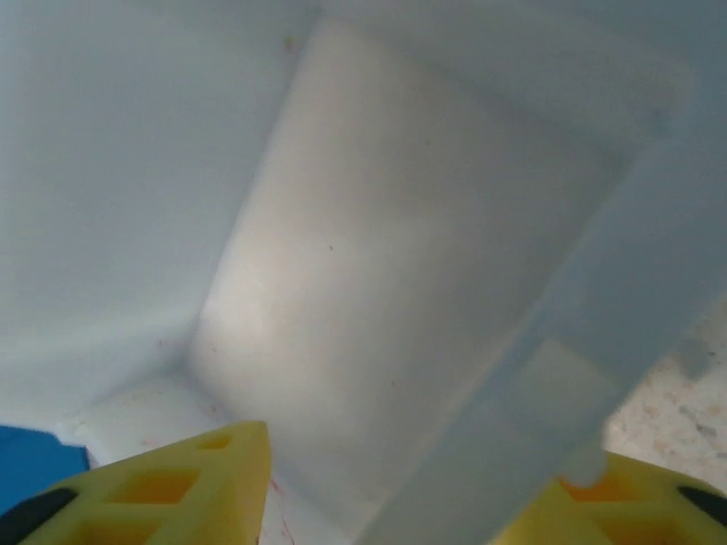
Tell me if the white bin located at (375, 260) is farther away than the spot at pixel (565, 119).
yes
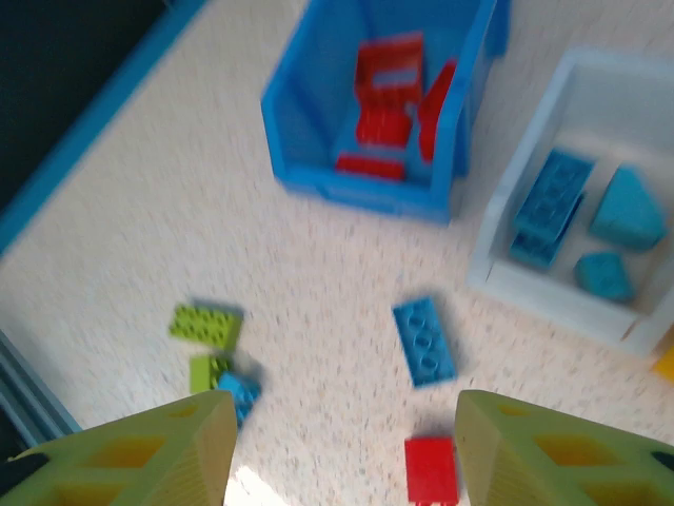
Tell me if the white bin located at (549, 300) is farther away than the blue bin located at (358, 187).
no
